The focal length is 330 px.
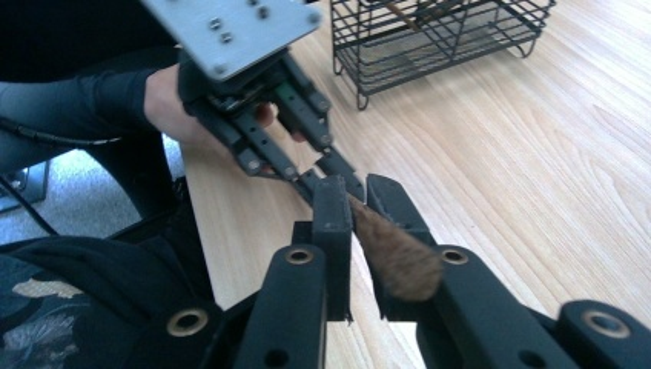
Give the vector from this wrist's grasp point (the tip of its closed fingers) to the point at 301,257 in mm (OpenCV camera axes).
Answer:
(-14, 8, -39)

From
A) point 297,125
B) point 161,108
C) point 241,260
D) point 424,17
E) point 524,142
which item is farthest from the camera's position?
point 424,17

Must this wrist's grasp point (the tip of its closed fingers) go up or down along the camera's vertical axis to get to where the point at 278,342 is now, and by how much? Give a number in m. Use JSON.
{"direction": "down", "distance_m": 0.016}

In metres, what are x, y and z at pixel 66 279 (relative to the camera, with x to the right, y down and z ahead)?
(-0.216, 0.079, 0.277)

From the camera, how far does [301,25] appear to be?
0.155 metres

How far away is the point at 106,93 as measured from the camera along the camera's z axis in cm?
26.1

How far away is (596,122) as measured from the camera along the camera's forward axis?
0.310 m

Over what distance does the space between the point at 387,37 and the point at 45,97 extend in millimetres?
353

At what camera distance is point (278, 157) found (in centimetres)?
20.9

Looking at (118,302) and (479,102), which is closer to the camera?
(118,302)

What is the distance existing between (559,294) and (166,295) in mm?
304

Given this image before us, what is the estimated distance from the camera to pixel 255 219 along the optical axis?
0.936 ft

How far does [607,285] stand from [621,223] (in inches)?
2.18

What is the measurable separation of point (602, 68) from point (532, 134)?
0.132 m

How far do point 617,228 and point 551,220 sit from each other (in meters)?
0.046

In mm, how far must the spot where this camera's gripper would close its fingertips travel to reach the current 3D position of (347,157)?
203

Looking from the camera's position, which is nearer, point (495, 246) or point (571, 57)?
point (495, 246)

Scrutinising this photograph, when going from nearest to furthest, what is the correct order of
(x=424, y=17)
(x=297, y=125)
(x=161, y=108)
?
(x=297, y=125) < (x=161, y=108) < (x=424, y=17)

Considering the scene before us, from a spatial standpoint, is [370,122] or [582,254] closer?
[582,254]

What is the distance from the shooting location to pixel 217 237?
27.9 cm

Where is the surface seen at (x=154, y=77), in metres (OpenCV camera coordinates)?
(-0.126, -0.080, 0.246)

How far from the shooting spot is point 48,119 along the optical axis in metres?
0.280

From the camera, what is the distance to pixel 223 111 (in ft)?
0.652

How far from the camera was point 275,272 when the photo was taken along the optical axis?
68 mm

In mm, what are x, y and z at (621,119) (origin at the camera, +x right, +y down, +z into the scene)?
(278, -62, 309)

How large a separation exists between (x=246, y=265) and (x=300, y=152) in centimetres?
11.7

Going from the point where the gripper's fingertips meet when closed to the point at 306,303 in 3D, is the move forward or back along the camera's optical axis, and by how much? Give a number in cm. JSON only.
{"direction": "back", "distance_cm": 5.3}
